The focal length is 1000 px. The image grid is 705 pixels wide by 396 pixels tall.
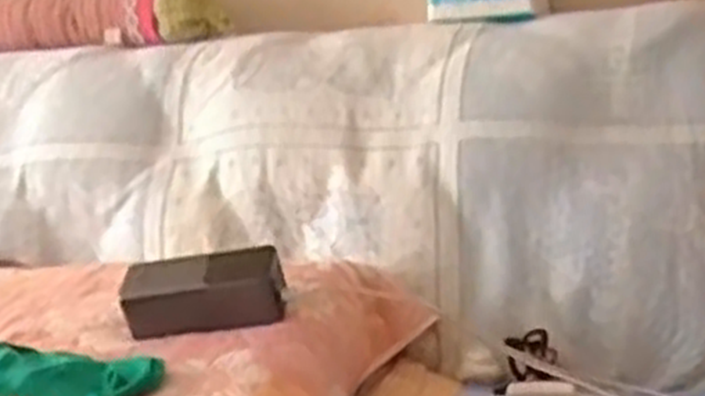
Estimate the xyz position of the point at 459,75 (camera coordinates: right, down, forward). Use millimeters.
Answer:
(108, -123, 1005)

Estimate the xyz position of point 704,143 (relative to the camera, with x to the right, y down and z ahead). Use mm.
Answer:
(324, -51, 904)

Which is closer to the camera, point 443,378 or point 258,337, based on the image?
point 258,337

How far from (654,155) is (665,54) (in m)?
0.121

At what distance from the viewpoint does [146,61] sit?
1127mm

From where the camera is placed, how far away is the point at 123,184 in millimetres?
1080

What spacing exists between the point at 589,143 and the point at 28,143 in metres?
0.616

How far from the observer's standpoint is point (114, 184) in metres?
1.083

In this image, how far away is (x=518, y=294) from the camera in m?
0.936

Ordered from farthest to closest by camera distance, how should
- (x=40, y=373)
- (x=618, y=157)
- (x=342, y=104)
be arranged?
1. (x=342, y=104)
2. (x=618, y=157)
3. (x=40, y=373)

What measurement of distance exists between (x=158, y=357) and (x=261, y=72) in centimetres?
40.1

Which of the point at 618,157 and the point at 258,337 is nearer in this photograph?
the point at 258,337

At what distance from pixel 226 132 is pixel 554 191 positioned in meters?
0.351

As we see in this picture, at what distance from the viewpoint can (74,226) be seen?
1.091 m

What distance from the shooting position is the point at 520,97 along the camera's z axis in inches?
36.91

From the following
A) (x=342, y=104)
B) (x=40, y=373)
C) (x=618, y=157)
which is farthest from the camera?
(x=342, y=104)

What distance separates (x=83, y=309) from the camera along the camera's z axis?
893 mm

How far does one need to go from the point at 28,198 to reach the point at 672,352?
27.27 inches

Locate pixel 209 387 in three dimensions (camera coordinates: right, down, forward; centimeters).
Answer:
(-10.6, 14.1, 74.5)

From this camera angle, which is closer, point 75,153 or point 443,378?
point 443,378

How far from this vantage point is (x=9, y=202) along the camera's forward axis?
3.645 feet

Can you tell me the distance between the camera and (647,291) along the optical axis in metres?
0.898

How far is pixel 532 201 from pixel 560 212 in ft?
0.095
